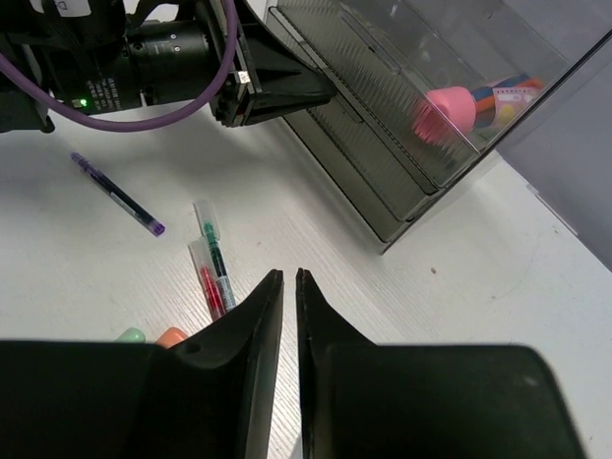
From the camera, how far is pixel [278, 85] (centimeters)? No need to be exact. Answer: roughly 31 centimeters
How far away does pixel [415, 162] sit from the point where this was shot (centimeters)? No need to be exact. Answer: roughly 32 centimeters
Pixel [457, 313] from pixel [137, 165], distance (centimeters)? No need to be exact. Answer: roughly 35 centimeters
